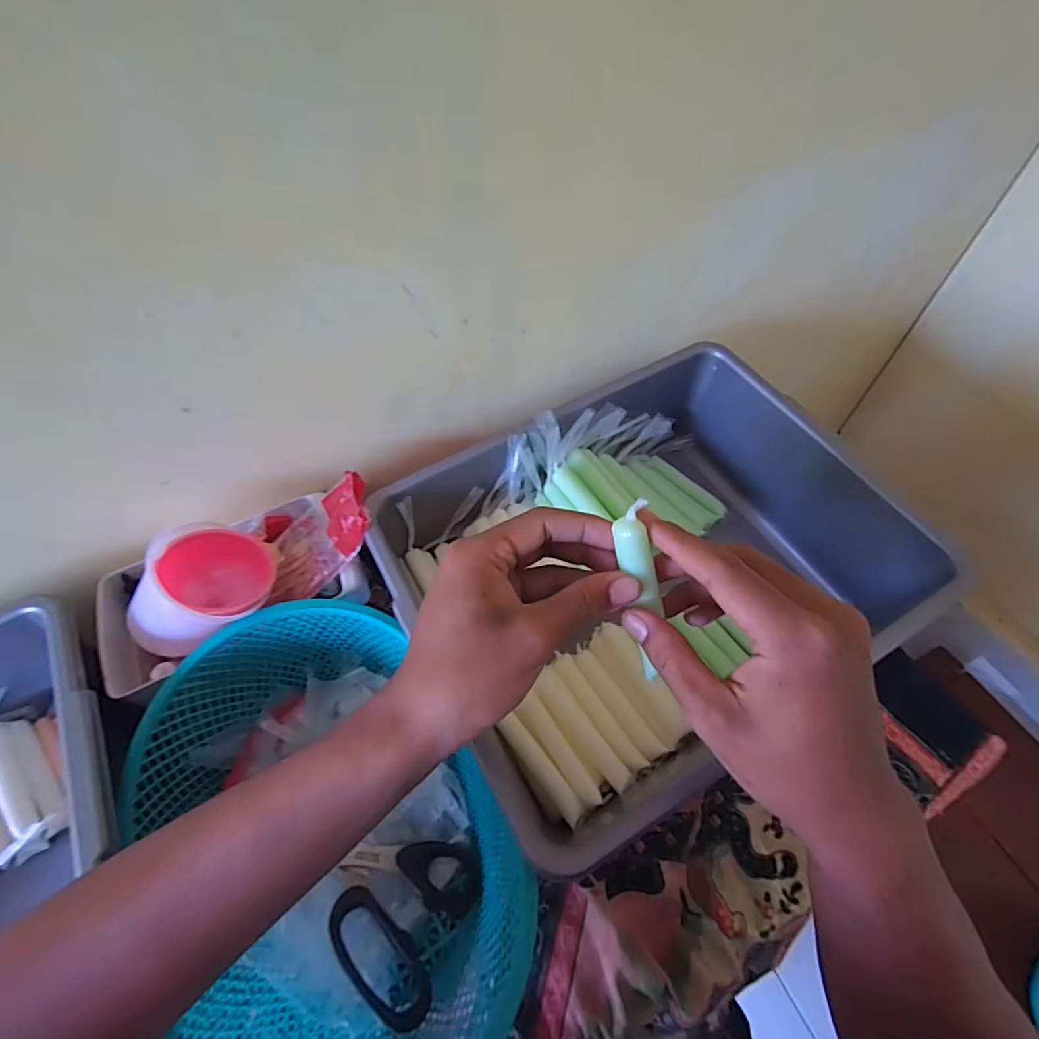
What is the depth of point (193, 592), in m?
0.36
